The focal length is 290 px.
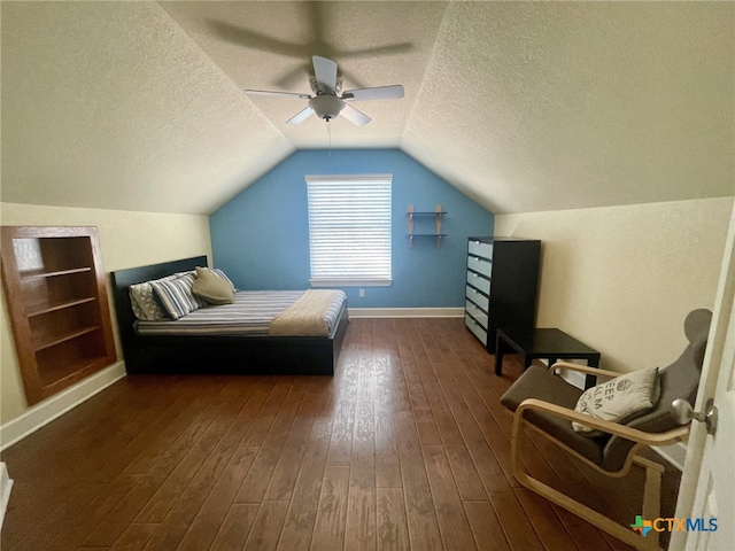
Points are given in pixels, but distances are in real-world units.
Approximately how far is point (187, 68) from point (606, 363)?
3528mm

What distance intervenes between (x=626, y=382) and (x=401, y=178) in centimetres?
345

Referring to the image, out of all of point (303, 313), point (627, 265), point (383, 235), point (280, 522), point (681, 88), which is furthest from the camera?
point (383, 235)

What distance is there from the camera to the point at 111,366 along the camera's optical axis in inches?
107

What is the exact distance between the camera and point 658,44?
107 cm

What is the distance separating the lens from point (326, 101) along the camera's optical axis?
195cm

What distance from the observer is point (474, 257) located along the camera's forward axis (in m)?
3.64

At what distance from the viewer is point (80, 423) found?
7.03ft

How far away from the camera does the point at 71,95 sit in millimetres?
1561

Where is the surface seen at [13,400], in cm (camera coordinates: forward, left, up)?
(196, 236, -83)

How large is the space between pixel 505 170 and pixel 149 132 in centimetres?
288

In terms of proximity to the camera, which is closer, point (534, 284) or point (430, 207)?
point (534, 284)

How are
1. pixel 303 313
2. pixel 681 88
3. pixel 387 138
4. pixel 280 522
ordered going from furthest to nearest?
pixel 387 138 > pixel 303 313 > pixel 280 522 > pixel 681 88

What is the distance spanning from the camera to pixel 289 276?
4465 mm

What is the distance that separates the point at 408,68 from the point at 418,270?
280 cm

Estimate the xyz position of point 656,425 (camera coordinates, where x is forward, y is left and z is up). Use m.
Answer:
(1.24, -1.22, -0.63)

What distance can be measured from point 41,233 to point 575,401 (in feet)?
12.2

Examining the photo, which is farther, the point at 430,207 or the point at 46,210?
the point at 430,207

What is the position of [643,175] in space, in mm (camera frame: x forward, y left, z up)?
(1668, -1565, 569)

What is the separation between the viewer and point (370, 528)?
138 cm

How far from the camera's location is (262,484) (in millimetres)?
1617

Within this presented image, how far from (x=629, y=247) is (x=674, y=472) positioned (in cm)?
135

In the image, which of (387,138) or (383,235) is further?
(383,235)
